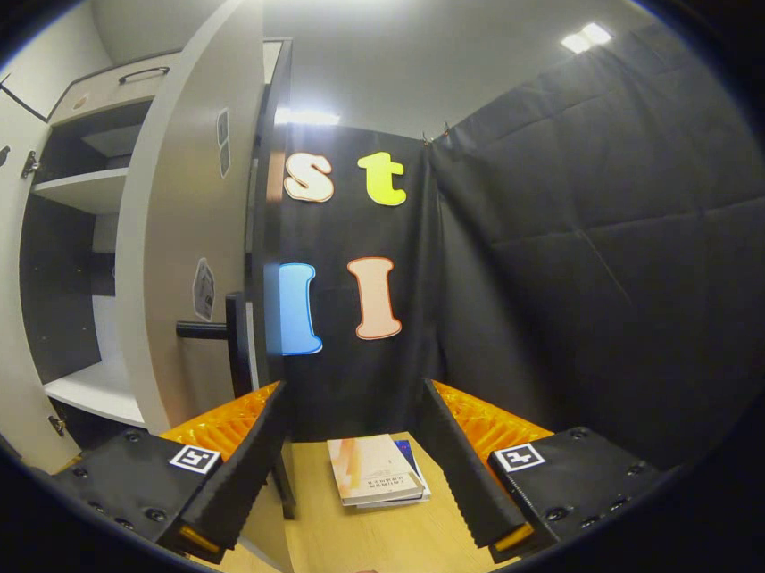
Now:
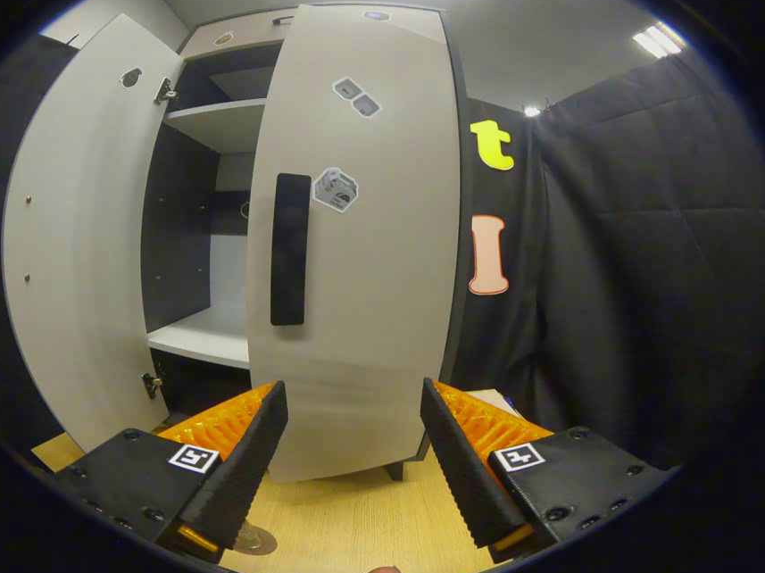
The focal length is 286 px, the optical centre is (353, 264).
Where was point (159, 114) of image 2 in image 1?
[26, 188]
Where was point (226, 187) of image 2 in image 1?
[102, 249]
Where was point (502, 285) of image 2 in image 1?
[394, 327]
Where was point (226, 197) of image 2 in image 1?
[101, 260]
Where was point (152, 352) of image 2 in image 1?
[50, 400]
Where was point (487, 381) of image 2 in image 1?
[396, 424]
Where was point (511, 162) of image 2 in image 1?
[402, 196]
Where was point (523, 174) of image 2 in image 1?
[418, 206]
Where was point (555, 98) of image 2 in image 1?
[455, 120]
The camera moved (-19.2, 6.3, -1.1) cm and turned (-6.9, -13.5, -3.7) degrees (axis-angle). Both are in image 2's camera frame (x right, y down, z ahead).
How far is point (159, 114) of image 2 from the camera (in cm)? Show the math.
Same point in image 1: (26, 188)
Lens distortion: too large to triangulate
Estimated depth ≈ 35.9 cm
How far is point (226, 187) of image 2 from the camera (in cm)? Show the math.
Same point in image 1: (102, 249)
Lens distortion: too large to triangulate
Estimated depth ≈ 63.5 cm
